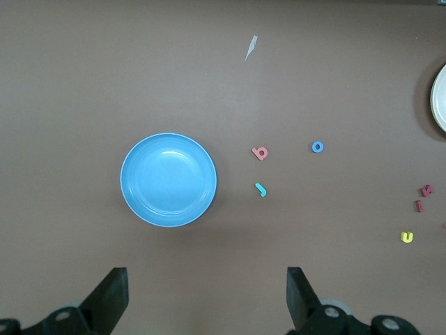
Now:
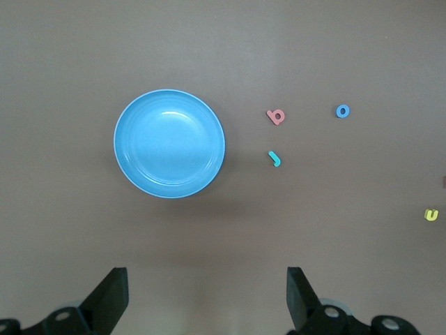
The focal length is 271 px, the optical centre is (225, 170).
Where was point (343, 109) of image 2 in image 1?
[317, 145]
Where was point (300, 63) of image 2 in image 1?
[277, 108]
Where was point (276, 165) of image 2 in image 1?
[262, 195]
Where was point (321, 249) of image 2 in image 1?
[309, 272]
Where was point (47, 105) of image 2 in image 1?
[65, 148]
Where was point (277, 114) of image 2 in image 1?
[261, 151]
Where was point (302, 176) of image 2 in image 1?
[286, 205]
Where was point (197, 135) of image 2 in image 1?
[192, 171]
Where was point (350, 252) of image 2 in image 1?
[336, 274]
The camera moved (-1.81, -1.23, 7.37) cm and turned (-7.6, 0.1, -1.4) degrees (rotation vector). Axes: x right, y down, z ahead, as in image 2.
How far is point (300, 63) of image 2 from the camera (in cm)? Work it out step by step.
In image 1: (277, 108)
Lens distortion: small
With the camera's turn undone = (277, 108) rotated by (7.6, -0.1, 1.4) degrees = (281, 70)
Parallax in x = 281 - 300 = -19 px
Pixels from centre = 281 - 225 = 56 px
Depth = (focal length * move right - pixels from centre * move ahead) / parallax = (271 * (-1.81) - 56 * 7.37) / (-19) = (-490.51 - 412.72) / (-19) = -903.23 / (-19) = 47.5 cm
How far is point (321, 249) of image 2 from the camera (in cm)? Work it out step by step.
In image 1: (309, 272)
Lens distortion: small
With the camera's turn undone = (309, 272) rotated by (7.6, -0.1, 1.4) degrees = (303, 235)
Parallax in x = 303 - 321 = -18 px
Pixels from centre = 303 - 225 = 78 px
Depth = (focal length * move right - pixels from centre * move ahead) / parallax = (271 * (-1.81) - 78 * 7.37) / (-18) = (-490.51 - 574.86) / (-18) = -1065.37 / (-18) = 59.2 cm
